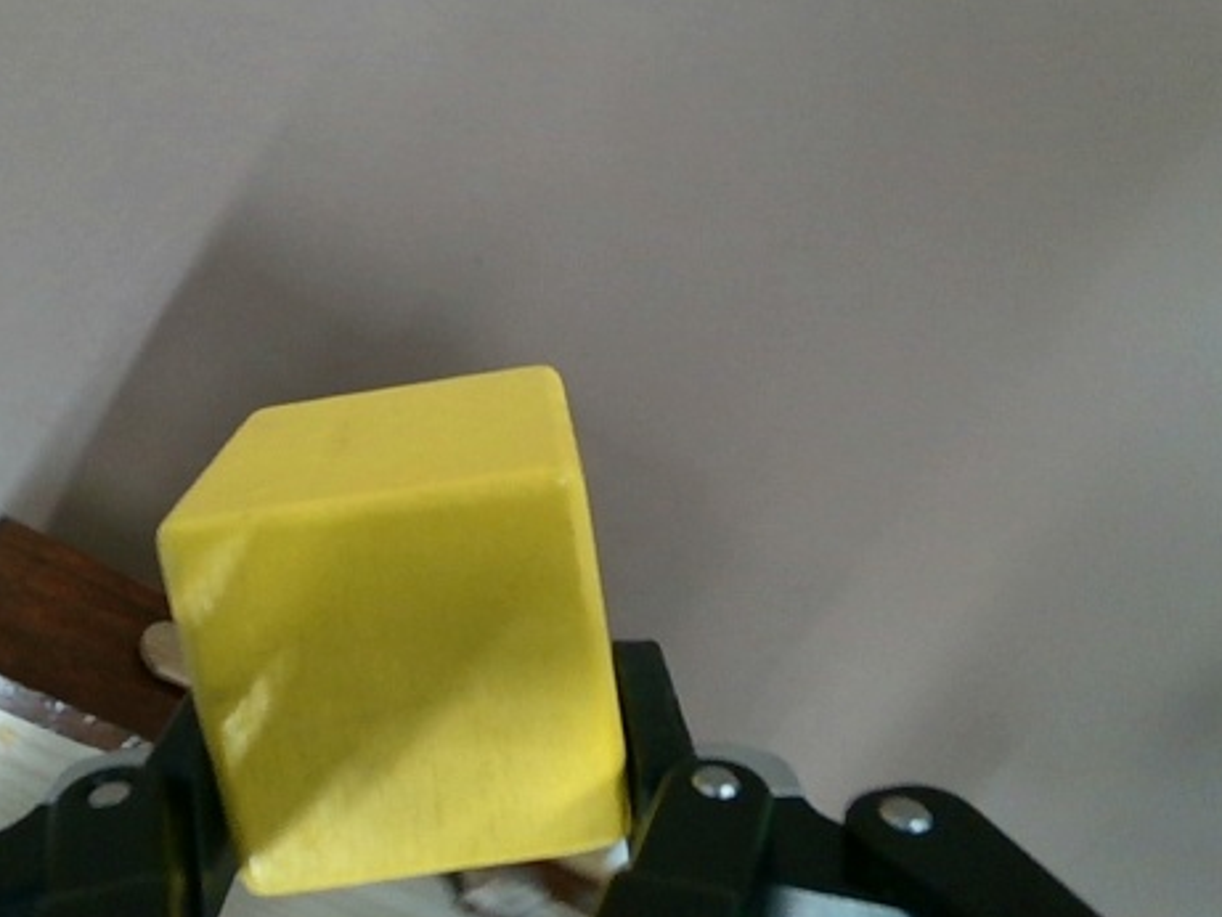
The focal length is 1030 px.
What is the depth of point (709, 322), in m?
0.47
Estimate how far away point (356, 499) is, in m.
0.12
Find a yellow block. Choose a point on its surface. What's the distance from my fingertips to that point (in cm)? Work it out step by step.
Where the fingertips would meet: at (440, 687), depth ≈ 16.4 cm
Yellow block: at (380, 560), depth ≈ 11.5 cm
Forward = object depth − fingertip depth = 11.5 − 16.4 = -4.9 cm
Right of the fingertips ≈ -0.3 cm
Down from the fingertips ≈ -3.2 cm
Distance = √(forward² + right² + down²) = √((-4.9)² + (-0.3)² + (-3.2)²) = 5.9 cm
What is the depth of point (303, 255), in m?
0.43
